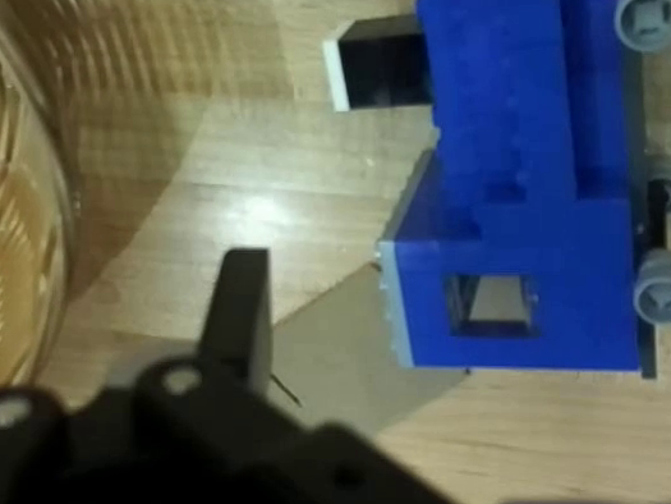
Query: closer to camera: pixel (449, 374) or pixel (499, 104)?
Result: pixel (499, 104)
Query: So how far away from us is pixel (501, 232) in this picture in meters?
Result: 0.187
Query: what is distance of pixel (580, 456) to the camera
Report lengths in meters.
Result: 0.274
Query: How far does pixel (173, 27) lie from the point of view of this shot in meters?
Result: 0.238
